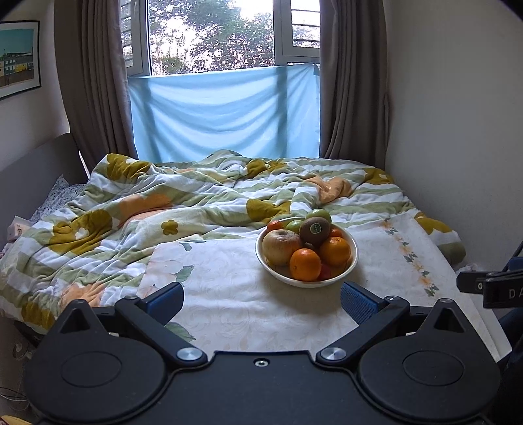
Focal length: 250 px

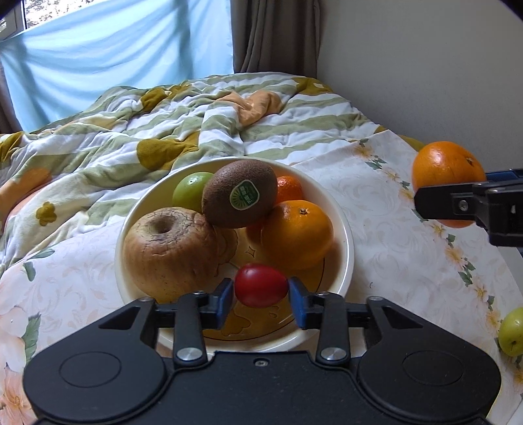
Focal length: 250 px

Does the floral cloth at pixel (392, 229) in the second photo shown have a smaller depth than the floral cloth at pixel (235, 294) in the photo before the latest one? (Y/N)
Y.
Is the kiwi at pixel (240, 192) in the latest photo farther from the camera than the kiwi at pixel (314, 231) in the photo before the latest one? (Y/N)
N.
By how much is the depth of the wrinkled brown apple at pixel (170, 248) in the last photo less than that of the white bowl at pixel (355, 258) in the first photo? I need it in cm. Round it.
28 centimeters.
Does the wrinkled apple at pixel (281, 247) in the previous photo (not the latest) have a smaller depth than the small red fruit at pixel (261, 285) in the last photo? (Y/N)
N.
